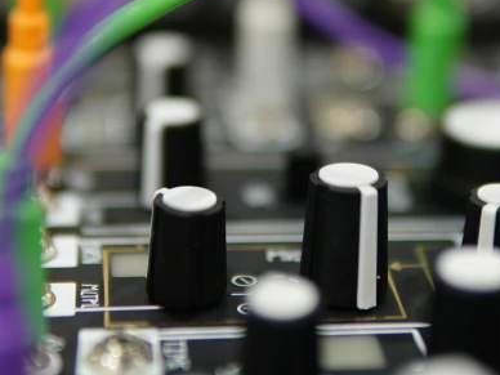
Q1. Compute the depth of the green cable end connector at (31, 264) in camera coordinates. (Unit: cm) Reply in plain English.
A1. The estimated depth of the green cable end connector at (31, 264) from the camera is 17.0 centimetres.

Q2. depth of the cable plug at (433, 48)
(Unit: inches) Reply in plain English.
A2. The cable plug at (433, 48) lies at roughly 9.1 inches from the camera.

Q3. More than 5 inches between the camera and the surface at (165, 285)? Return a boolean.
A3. true

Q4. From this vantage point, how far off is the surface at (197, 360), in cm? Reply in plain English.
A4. Seen from the camera, the surface at (197, 360) lies at a depth of 17.2 centimetres.

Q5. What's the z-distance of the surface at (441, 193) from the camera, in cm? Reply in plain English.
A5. Measured from the camera, the surface at (441, 193) is 20.8 centimetres away.

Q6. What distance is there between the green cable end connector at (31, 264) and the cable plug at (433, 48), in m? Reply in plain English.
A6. As the crow flies, the green cable end connector at (31, 264) to the cable plug at (433, 48) is 0.075 metres.

